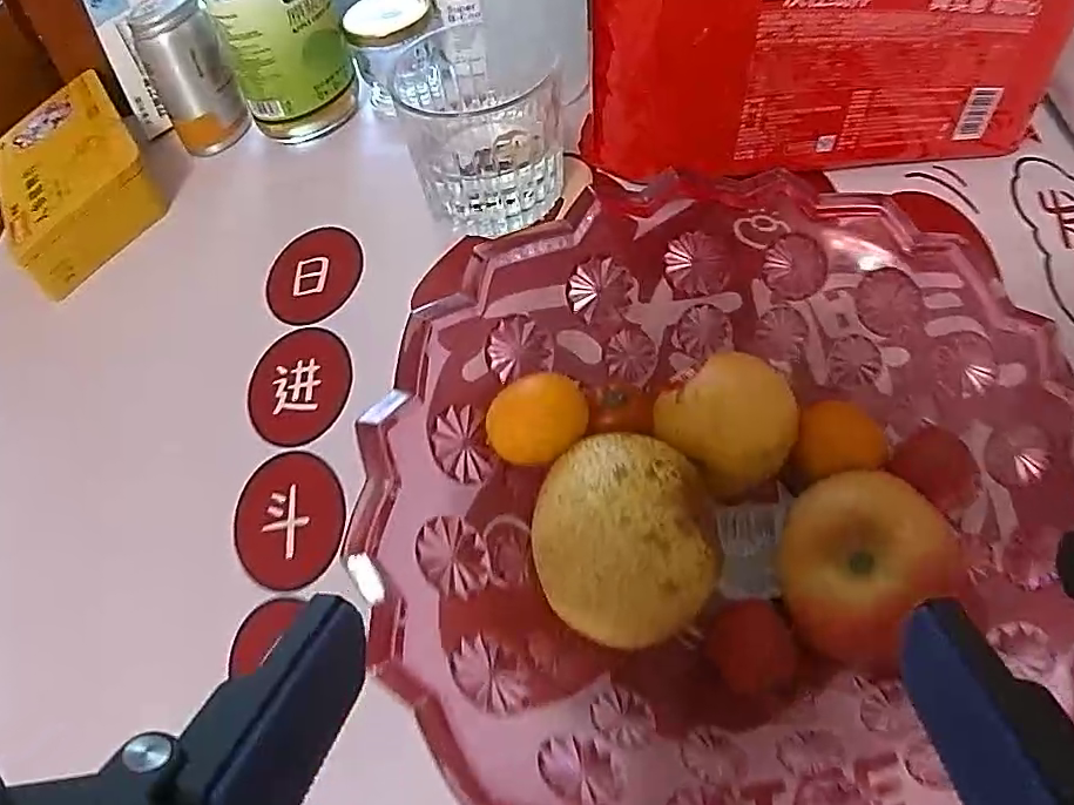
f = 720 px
What's the as-the-crow-flies distance from the pink plastic bowl at (x=1041, y=367) to the yellow citrus at (x=727, y=423)? Reply in plain English.
That's roughly 0.128m.
the depth at the red-yellow apple at (x=865, y=563)? Reply in plain English.
Estimated at 0.218m.
i need the depth for the printed tablecloth at (x=79, y=508)
Reply in plain English.
Somewhere near 0.279m.
Of the two, the yellow tin at (x=73, y=185) and the pink plastic bowl at (x=1041, y=367), which is closest to the camera? Reply in plain English.
That would be the pink plastic bowl.
whats closer to the camera the brown-speckled pear at (x=627, y=540) or the yellow citrus at (x=727, y=423)
Reply in plain English.
The brown-speckled pear, by the look of it.
need width of the brown-speckled pear at (x=627, y=540)
Reply in plain English.
Somewhere near 0.059m.
